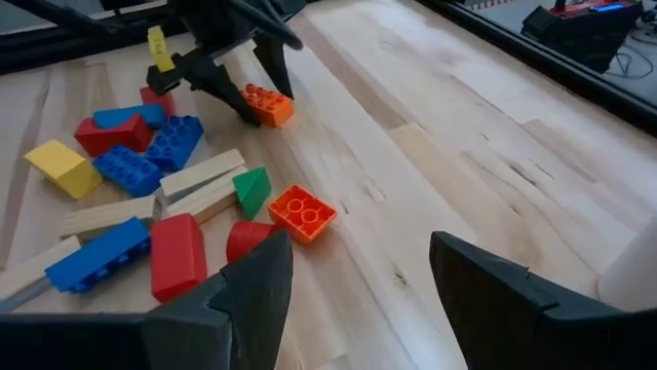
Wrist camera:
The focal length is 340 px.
<question>Which way would a fan aimed from the red block @ [179, 268] at the yellow block @ [69, 170] push the air, right or left as seen by the camera?
1. right
2. left</question>
<answer>2</answer>
<question>Which side of the yellow block @ [69, 170], right or left as the camera sees it, would you poke so that it slides closer to the long studded blue brick @ [171, 147]?
1. right
2. left</question>
<answer>2</answer>
<question>A scan reads the image's pixels row by row starting from the top. Which does it reach first, the red block @ [179, 268] or the yellow block @ [69, 170]?
1. the red block
2. the yellow block</question>
<answer>2</answer>
<question>Treating the picture as a map oriented with north at the top, which is further south: the yellow block @ [69, 170] or the red block @ [179, 268]?
1. the yellow block
2. the red block</question>
<answer>2</answer>
